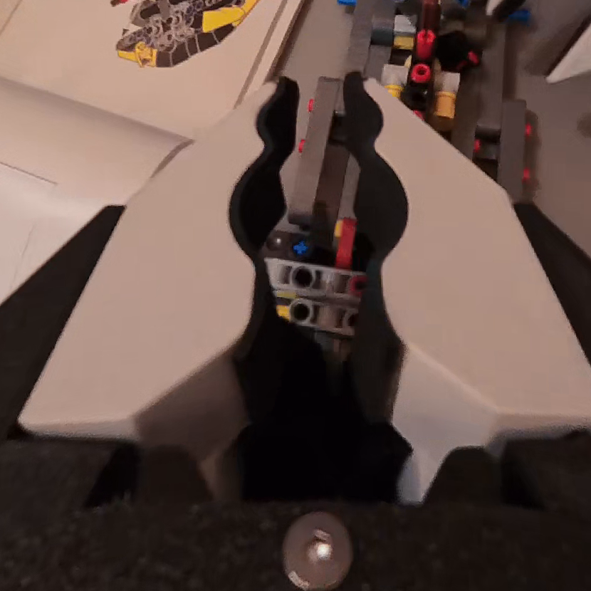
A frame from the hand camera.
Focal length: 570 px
### Figure out whether pixel (264, 43) or pixel (152, 350) is nearer the camera. Reply in plain English.
Pixel (152, 350) is closer to the camera.

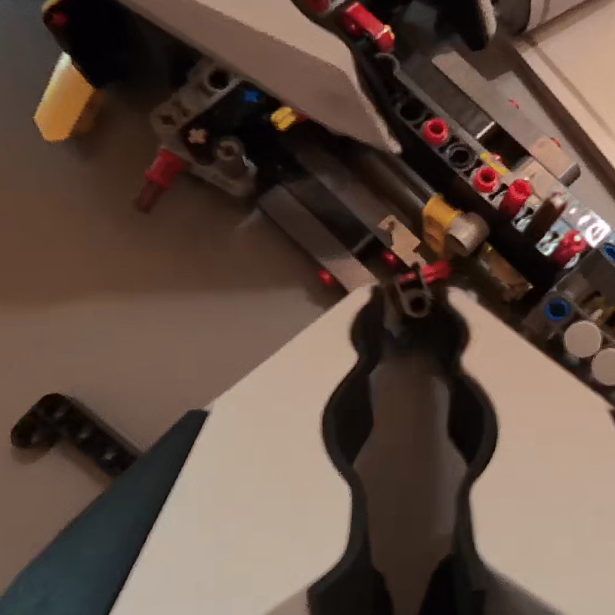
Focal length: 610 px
### Figure out whether pixel (528, 169) or pixel (174, 196) is nearer the camera. Reply in plain English.
Pixel (528, 169) is closer to the camera.

